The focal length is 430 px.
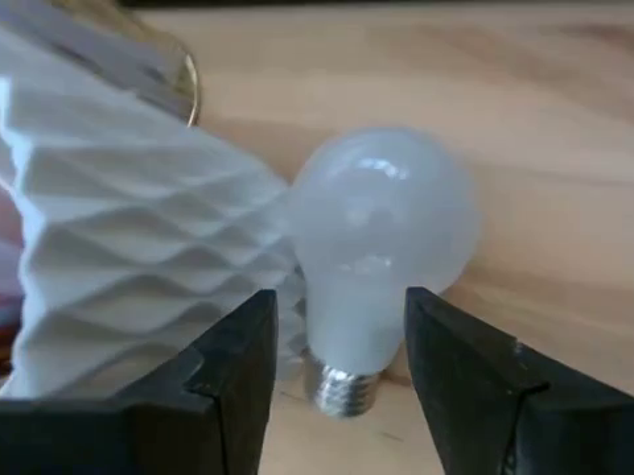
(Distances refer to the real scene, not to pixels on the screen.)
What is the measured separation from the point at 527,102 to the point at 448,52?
3.5cm

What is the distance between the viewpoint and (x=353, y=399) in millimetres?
156

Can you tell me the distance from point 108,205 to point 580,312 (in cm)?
14.7

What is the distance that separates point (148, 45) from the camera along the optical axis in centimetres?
20.0

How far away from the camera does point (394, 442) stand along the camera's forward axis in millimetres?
164

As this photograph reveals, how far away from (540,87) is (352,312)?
0.10 m

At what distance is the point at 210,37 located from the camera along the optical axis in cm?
20.5

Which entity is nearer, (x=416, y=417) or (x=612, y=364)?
(x=612, y=364)

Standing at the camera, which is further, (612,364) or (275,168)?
(275,168)

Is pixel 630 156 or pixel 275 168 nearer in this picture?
pixel 630 156

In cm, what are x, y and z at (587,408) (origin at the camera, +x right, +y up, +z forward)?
(3.1, -2.0, 5.0)

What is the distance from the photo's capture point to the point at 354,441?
169 mm

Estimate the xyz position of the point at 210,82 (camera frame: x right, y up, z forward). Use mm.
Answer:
(-51, 75, 204)

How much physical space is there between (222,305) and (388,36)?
127 millimetres

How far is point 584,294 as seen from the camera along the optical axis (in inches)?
5.66

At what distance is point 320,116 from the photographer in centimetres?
18.2

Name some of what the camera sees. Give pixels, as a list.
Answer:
- lightbulb (378, 244)

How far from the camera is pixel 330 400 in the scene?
156mm
